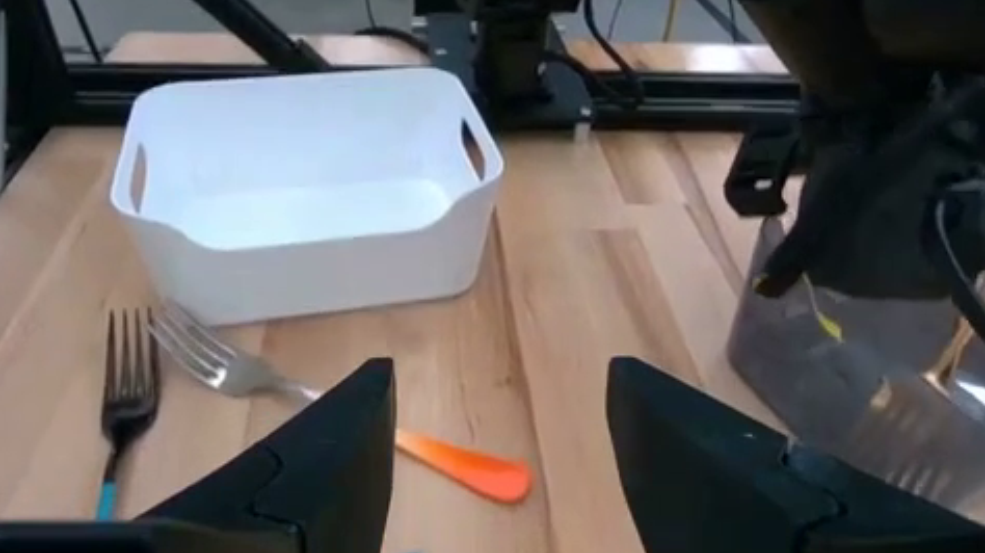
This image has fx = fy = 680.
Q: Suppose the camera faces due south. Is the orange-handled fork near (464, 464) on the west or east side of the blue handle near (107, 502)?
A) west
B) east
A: A
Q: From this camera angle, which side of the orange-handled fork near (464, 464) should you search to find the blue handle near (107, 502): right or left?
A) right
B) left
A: B
